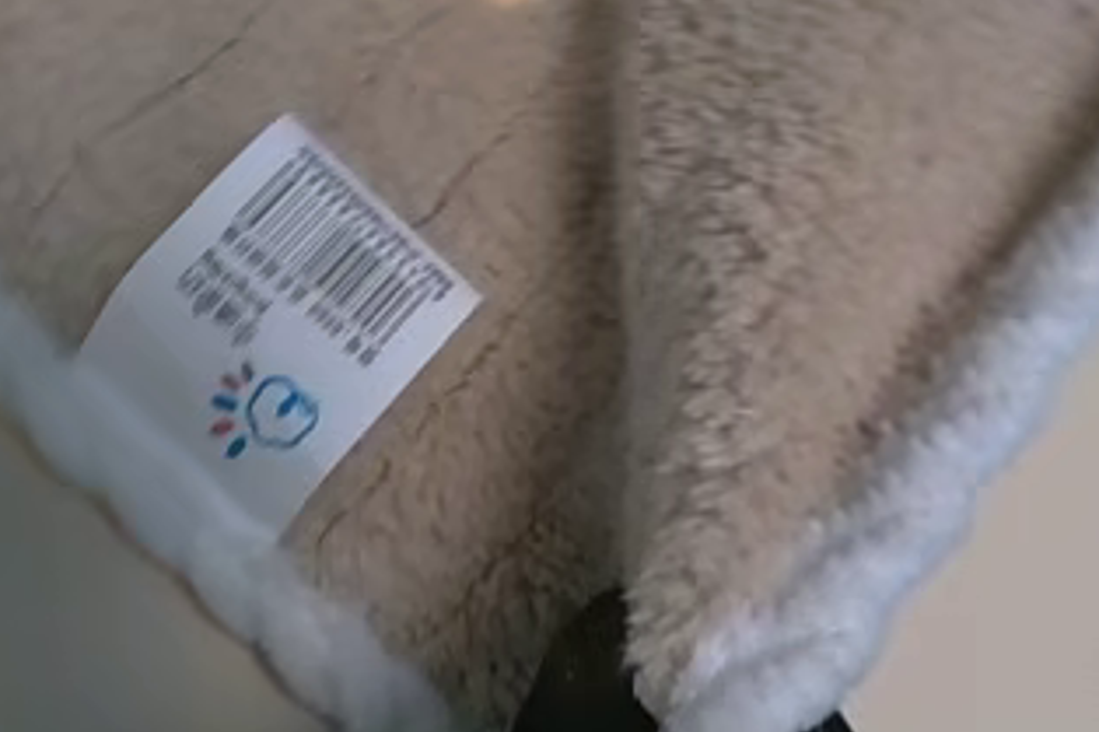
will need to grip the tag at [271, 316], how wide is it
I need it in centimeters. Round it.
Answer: Side to side, the width of the tag at [271, 316] is about 3cm.
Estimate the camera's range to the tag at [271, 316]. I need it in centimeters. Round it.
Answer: Seen from the camera, the tag at [271, 316] lies at a depth of 11cm.
